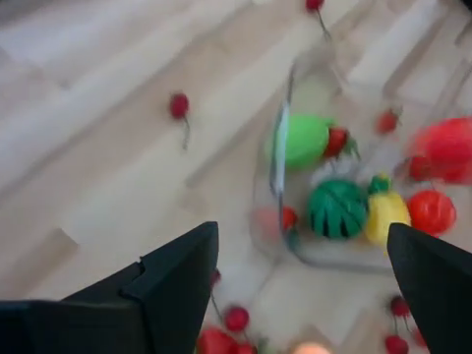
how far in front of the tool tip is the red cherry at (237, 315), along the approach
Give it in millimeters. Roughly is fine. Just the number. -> 127
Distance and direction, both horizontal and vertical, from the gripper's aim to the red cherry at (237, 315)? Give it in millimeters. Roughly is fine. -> 45 left and 152 down
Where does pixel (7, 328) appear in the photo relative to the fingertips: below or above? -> below
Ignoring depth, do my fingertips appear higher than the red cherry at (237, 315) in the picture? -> yes
